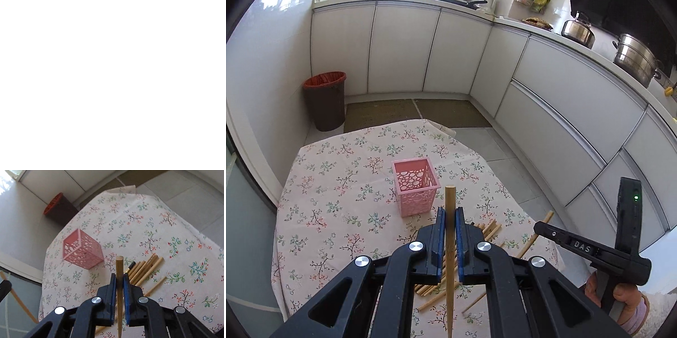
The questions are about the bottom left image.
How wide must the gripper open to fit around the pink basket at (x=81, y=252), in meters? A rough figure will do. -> Around 0.13m across.
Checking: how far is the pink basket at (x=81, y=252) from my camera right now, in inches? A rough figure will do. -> It's roughly 11in from the lens.
